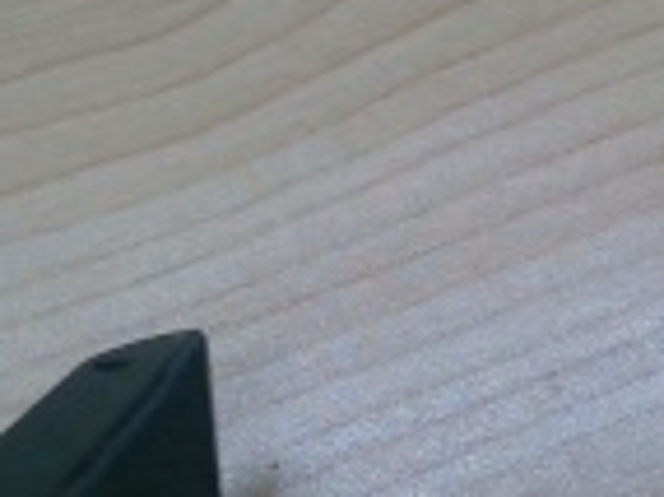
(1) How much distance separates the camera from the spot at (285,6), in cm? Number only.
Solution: 14.6
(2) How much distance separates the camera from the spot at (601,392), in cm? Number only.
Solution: 10.8
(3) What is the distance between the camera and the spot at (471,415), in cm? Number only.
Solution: 10.9
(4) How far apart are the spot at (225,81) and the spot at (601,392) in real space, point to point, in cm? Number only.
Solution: 6.5
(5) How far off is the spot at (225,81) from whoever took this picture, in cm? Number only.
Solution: 13.9
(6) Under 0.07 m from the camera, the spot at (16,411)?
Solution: no
